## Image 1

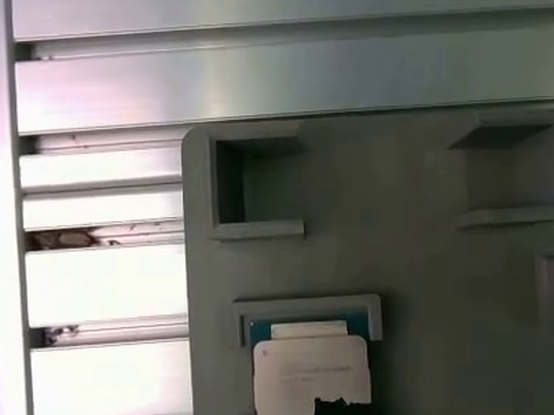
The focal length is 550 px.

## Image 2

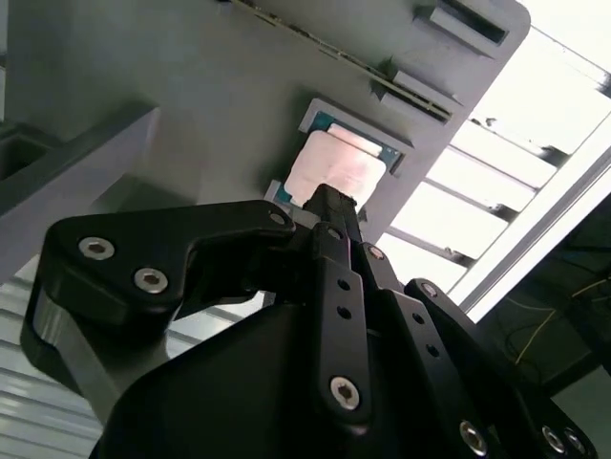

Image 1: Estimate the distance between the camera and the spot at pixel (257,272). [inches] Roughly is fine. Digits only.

9

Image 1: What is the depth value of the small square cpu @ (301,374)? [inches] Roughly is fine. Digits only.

8

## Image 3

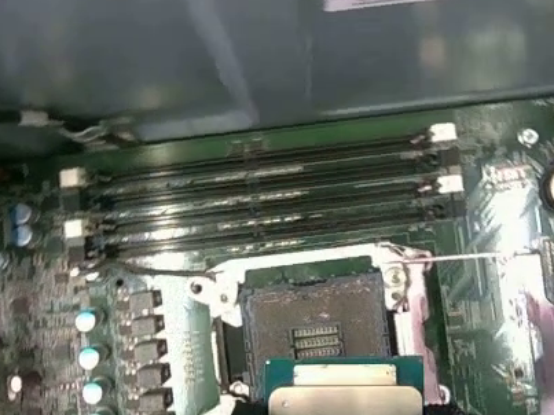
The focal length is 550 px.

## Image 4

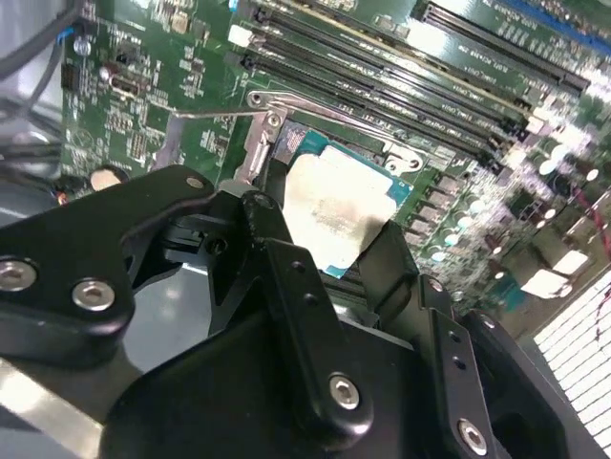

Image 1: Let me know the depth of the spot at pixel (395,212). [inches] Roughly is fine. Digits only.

9

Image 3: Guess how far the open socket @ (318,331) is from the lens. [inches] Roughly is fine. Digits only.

9

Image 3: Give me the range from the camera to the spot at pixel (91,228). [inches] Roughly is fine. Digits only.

9

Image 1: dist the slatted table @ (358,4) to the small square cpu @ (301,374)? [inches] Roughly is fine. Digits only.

6

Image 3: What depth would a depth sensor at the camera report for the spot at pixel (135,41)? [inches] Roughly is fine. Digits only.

5

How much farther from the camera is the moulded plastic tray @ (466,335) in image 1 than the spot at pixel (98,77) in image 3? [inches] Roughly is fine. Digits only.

2

